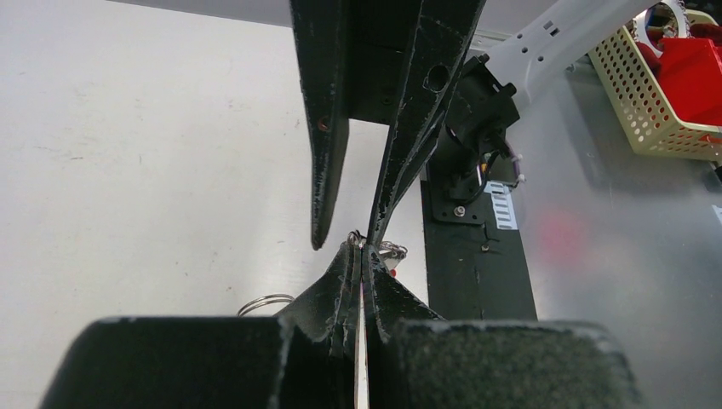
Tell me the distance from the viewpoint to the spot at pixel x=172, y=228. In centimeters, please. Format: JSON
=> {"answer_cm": 40.6}
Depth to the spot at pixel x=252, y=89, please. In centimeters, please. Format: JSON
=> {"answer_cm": 51.8}
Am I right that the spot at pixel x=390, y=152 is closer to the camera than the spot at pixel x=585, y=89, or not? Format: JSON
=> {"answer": true}
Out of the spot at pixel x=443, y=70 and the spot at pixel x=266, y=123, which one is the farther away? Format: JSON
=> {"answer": "spot at pixel x=266, y=123"}
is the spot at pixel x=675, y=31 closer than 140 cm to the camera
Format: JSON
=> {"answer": true}
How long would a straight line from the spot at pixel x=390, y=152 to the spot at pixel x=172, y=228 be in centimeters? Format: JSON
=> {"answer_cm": 34.3}
